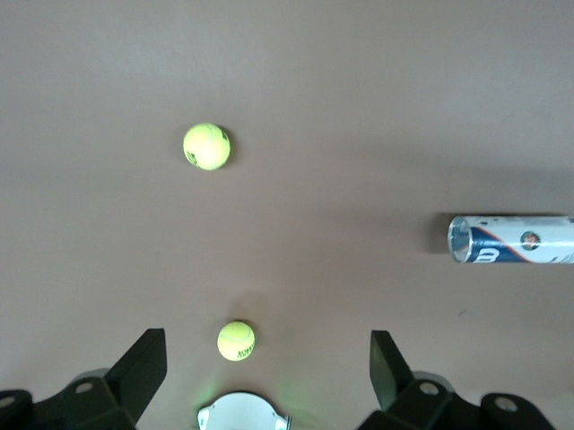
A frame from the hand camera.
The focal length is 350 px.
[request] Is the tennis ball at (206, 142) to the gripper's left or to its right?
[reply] left
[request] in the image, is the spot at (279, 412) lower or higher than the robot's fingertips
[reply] lower
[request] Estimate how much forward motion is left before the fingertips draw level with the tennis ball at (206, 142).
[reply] 36.1 cm
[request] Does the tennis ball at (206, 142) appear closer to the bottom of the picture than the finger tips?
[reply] no
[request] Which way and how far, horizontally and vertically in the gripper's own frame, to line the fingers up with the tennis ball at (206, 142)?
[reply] left 11.3 cm; up 14.3 cm
